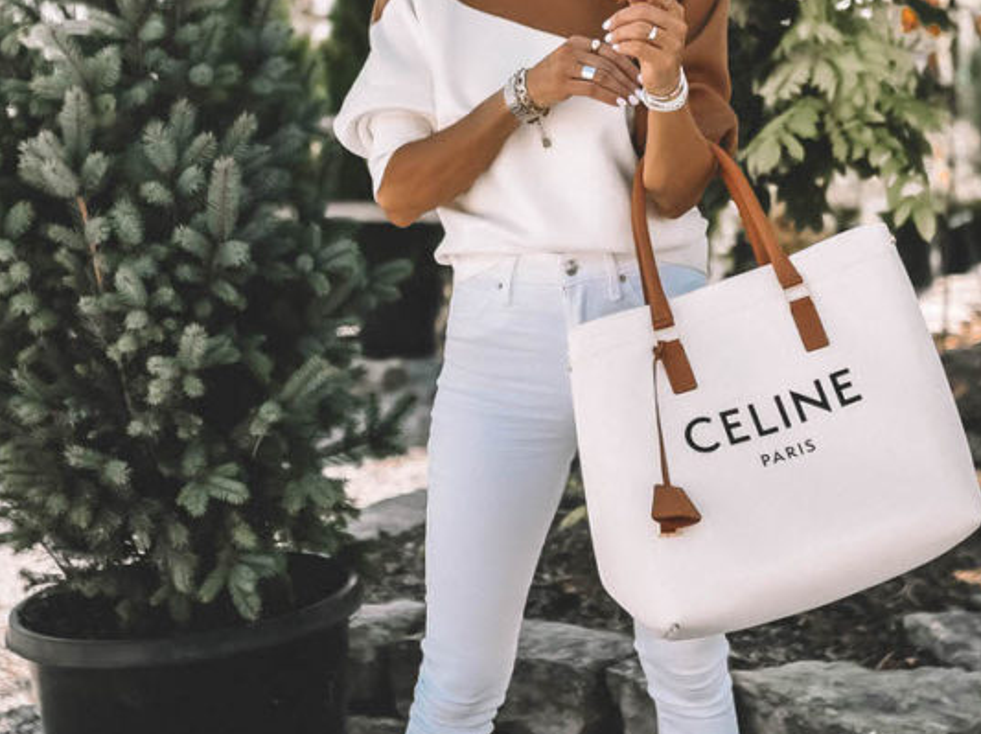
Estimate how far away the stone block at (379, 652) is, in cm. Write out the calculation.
Edges: (387, 601), (381, 714)
Physical size ≈ 23.1 cm
Size in the image = √((387 - 381)² + (714 - 601)²) = 113 px
Focal length ≈ 1560 px
Depth = focal length · physical size / size in the image = 1560 · 23.1 / 113 = 318.9 cm
